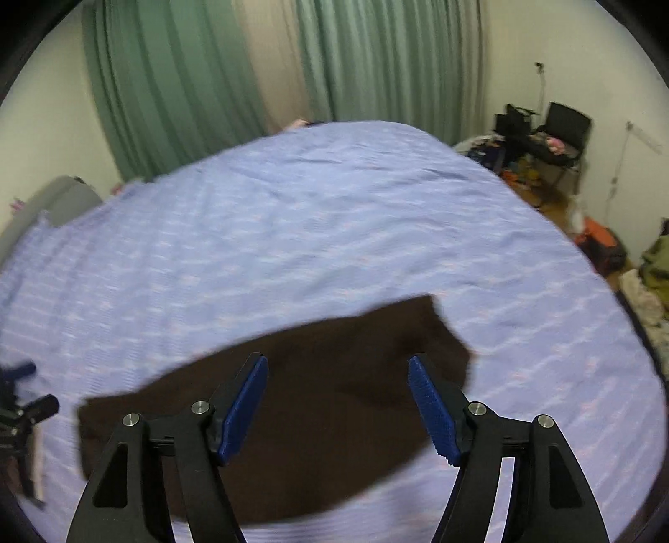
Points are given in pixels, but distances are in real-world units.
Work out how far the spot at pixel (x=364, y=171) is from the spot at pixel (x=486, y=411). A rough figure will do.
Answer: About 612 mm.
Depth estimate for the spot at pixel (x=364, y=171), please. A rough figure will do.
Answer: Estimated at 587 mm.
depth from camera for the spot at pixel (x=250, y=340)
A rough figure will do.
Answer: 279 mm from the camera.
